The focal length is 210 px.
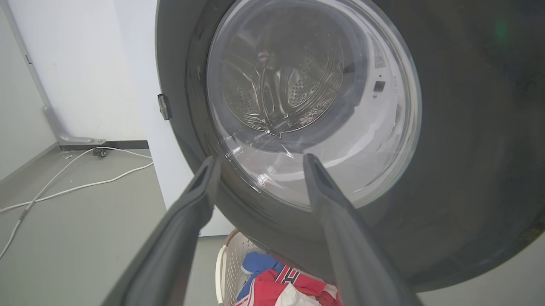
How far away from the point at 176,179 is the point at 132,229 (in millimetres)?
349

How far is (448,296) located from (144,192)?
1064 millimetres

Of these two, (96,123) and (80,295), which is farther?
(96,123)

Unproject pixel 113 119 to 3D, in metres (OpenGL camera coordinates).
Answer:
(-0.778, 0.140, -1.022)

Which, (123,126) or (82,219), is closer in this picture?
(82,219)

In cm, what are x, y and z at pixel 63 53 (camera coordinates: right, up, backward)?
(-87.1, 39.4, -83.8)

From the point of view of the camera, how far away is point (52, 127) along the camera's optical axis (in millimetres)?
976

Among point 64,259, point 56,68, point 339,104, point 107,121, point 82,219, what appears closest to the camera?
point 339,104

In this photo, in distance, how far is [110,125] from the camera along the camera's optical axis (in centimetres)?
104.0

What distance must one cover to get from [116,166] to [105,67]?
452 mm

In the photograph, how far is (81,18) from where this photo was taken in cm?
77.9

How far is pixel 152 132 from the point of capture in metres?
0.445

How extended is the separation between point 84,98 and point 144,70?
2.831 ft

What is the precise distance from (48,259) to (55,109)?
0.734 metres

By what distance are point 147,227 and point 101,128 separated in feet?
2.192

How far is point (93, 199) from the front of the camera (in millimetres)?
799

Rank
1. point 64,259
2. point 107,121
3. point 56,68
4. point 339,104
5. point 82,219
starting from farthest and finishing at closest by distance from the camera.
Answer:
point 107,121
point 56,68
point 82,219
point 64,259
point 339,104

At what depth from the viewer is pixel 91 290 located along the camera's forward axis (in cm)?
52.3

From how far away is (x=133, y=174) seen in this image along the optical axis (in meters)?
0.942

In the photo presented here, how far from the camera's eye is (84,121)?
39.70 inches

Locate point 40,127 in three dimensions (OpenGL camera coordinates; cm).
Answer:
(-105.1, 9.0, -91.0)

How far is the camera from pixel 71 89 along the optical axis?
36.26 inches

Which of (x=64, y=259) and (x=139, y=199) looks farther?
(x=139, y=199)
